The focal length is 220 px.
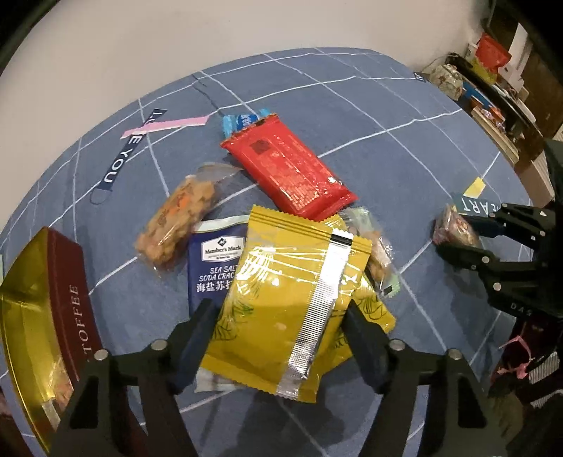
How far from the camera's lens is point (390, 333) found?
0.427 feet

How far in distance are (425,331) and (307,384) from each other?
0.351 feet

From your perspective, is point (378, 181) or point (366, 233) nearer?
point (366, 233)

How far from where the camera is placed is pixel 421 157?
19.9 cm

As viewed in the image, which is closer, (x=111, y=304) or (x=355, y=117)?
(x=111, y=304)

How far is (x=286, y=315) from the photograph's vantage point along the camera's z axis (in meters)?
0.101

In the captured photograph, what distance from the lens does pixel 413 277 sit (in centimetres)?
14.7

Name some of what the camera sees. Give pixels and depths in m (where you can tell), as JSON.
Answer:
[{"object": "blue cracker packet", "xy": [211, 267], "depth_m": 0.132}, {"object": "yellow packet", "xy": [282, 299], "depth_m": 0.104}, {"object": "red packet", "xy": [292, 172], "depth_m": 0.160}, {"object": "open gold toffee tin", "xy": [74, 292]}]

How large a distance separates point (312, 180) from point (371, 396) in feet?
0.549

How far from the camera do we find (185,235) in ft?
0.458

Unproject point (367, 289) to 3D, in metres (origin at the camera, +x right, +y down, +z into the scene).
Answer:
(0.055, 0.028, 0.122)

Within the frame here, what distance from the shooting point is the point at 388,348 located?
68 mm

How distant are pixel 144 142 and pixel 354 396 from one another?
32.2cm

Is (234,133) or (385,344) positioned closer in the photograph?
(385,344)

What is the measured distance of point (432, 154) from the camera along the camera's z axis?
0.203 m

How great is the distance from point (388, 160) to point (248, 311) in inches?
7.82

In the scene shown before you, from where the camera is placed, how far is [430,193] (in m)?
0.179

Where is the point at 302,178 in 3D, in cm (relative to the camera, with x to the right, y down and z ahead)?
(1.9, -4.9, 16.0)
